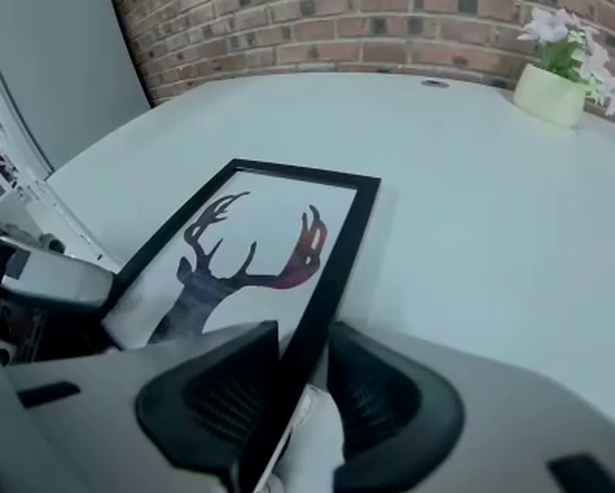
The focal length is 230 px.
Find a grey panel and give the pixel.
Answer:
(51, 23)

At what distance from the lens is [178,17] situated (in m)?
0.496

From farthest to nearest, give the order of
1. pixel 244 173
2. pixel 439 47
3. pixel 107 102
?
pixel 107 102, pixel 439 47, pixel 244 173

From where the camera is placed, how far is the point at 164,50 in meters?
0.620

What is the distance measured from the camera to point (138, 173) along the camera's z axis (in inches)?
10.78

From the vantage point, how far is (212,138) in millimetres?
308

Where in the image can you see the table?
[529,237]

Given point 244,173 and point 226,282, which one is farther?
point 244,173

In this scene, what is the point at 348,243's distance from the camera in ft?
0.498

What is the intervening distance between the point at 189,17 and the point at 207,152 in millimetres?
692

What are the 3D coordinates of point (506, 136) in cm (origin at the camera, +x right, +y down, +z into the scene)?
(26.2, -13.4, 22.8)

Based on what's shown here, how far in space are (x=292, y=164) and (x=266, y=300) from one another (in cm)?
15.2

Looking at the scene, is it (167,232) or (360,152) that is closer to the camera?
(167,232)

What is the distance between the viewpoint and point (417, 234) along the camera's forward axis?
0.526ft

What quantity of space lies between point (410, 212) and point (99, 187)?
406 mm

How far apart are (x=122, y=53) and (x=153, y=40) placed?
14.3 centimetres

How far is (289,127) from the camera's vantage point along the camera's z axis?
11.62 inches

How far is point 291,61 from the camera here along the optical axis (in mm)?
522

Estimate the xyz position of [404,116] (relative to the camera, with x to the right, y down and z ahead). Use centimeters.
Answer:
(13.8, -17.9, 28.2)
